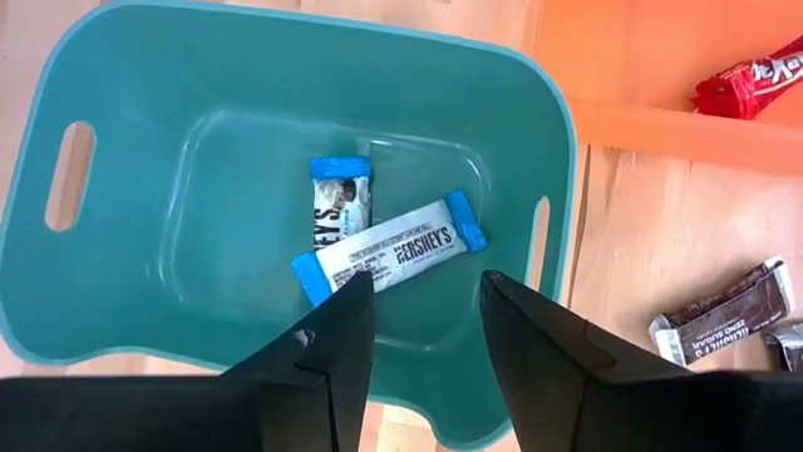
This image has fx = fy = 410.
Figure out whether the orange tray or the red candy is nearer the camera.
The red candy is closest.
Would a ruler show the dark brown candy bar near x=718, y=320 as wider than 0.01 metres? Reply YES or NO.
YES
Please, the length of the dark brown candy bar near x=718, y=320? A rough figure will do.
Approximately 0.07 metres.
